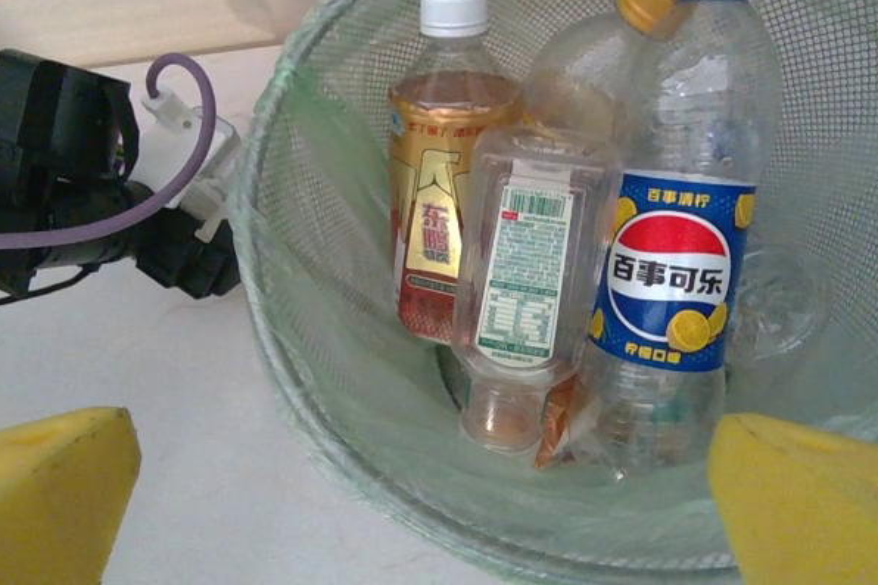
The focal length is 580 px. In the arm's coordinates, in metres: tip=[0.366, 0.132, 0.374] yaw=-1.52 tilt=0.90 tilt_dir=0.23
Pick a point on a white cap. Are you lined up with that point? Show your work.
White cap: at (451, 11)
Where the gripper would land, going straight down: (526, 472)
Error right in the picture ≈ -0.008 m
Error up in the picture ≈ 0.181 m
Picture right, in the arm's axes = (cos(yaw), sin(yaw)) = (cos(-1.52), sin(-1.52)) = (0.051, -0.999)
Picture up, in the arm's axes = (-sin(yaw), cos(yaw)) = (0.999, 0.051)
Move = error right * picture right + error up * picture up = -0.008 * (0.051, -0.999) + 0.181 * (0.999, 0.051) = (0.180, 0.017) m
Target = tip + move = (0.366, 0.132) + (0.180, 0.017) = (0.546, 0.149) m
Length of the move = sqrt(0.180^2 + 0.017^2) = 0.181 m
Lined up (within 0.02 m)? 0.181 >= 0.02, so no
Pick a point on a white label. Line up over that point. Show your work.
White label: at (516, 327)
Where the gripper would land, going straight down: (526, 472)
Error right in the picture ≈ 0.009 m
Error up in the picture ≈ 0.052 m
Picture right, in the arm's axes = (cos(yaw), sin(yaw)) = (cos(-1.52), sin(-1.52)) = (0.051, -0.999)
Picture up, in the arm's axes = (-sin(yaw), cos(yaw)) = (0.999, 0.051)
Move = error right * picture right + error up * picture up = 0.009 * (0.051, -0.999) + 0.052 * (0.999, 0.051) = (0.052, -0.006) m
Target = tip + move = (0.366, 0.132) + (0.052, -0.006) = (0.418, 0.126) m
Length of the move = sqrt(0.052^2 + (-0.006)^2) = 0.052 m
Lined up to begin with (within 0.02 m)? 0.052 >= 0.02, so no
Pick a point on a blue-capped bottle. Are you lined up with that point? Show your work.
Blue-capped bottle: at (697, 131)
Where the gripper would land, going straight down: (526, 472)
Error right in the picture ≈ 0.086 m
Error up in the picture ≈ 0.123 m
Picture right, in the arm's axes = (cos(yaw), sin(yaw)) = (cos(-1.52), sin(-1.52)) = (0.051, -0.999)
Picture up, in the arm's axes = (-sin(yaw), cos(yaw)) = (0.999, 0.051)
Move = error right * picture right + error up * picture up = 0.086 * (0.051, -0.999) + 0.123 * (0.999, 0.051) = (0.127, -0.080) m
Target = tip + move = (0.366, 0.132) + (0.127, -0.080) = (0.493, 0.052) m
Length of the move = sqrt(0.127^2 + (-0.080)^2) = 0.150 m
Lined up (within 0.02 m)? 0.150 >= 0.02, so no
